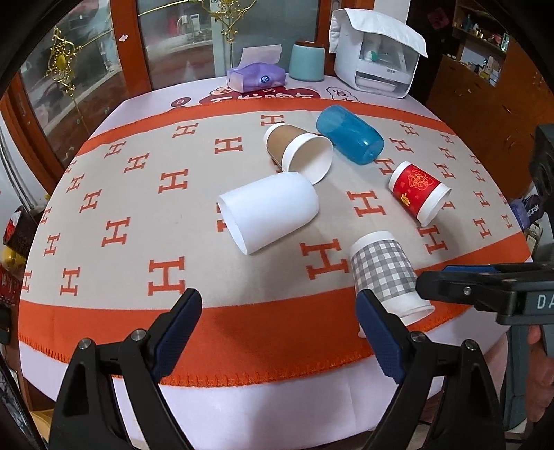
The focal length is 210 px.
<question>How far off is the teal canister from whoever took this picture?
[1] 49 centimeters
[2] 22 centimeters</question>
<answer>1</answer>
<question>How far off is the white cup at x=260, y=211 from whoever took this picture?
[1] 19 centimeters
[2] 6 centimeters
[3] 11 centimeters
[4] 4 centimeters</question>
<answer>1</answer>
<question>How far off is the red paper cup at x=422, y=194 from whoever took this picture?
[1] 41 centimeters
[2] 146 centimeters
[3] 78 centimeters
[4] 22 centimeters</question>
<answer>4</answer>
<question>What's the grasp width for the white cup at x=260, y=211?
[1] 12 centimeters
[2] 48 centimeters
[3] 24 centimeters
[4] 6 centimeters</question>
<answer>4</answer>
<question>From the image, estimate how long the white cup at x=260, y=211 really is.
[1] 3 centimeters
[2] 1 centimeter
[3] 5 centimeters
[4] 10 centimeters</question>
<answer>4</answer>
